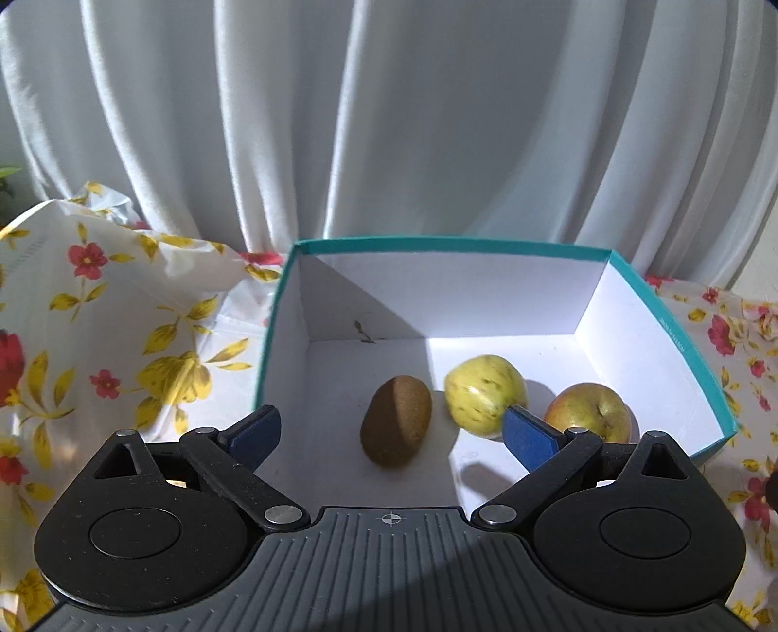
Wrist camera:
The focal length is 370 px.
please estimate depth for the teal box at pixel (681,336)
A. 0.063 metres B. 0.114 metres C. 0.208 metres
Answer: C
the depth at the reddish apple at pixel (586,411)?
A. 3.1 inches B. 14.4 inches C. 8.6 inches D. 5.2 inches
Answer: C
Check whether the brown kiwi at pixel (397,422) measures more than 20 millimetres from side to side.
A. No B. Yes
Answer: B
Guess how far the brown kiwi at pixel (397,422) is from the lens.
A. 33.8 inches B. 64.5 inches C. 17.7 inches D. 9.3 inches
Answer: D
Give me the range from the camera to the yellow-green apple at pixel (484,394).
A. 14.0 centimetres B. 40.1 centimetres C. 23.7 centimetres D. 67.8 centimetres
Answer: C
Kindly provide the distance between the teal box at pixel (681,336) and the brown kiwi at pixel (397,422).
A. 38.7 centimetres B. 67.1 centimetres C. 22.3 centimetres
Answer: C
